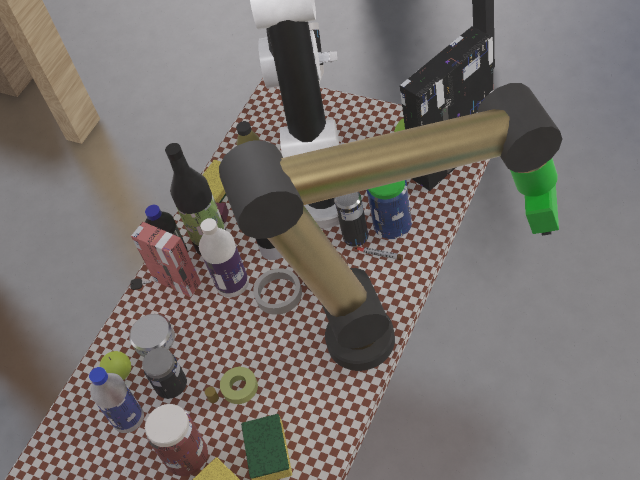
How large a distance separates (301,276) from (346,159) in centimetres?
24.7

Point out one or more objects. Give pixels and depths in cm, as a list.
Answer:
- can [151, 333]: 190.5 cm
- jar [390, 209]: 190.7 cm

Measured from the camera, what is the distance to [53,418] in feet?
6.13

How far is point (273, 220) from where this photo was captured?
4.667ft

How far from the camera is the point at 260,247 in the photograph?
1.99m

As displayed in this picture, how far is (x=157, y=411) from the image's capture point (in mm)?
1685

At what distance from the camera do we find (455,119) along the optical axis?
1.53m

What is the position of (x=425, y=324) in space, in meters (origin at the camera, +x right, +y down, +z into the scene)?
(0.293, 0.235, 2.707)

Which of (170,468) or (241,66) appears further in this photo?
(241,66)

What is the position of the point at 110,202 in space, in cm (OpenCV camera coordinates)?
(-68.0, -12.2, 315.9)

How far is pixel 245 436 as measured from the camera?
5.713 ft

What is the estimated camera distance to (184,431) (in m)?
1.66

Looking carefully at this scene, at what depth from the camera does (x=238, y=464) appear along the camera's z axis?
1.75 m

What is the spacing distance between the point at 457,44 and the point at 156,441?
0.94 metres

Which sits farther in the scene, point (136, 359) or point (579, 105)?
point (579, 105)

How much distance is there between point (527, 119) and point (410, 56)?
6.127 ft

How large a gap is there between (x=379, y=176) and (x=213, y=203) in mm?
560
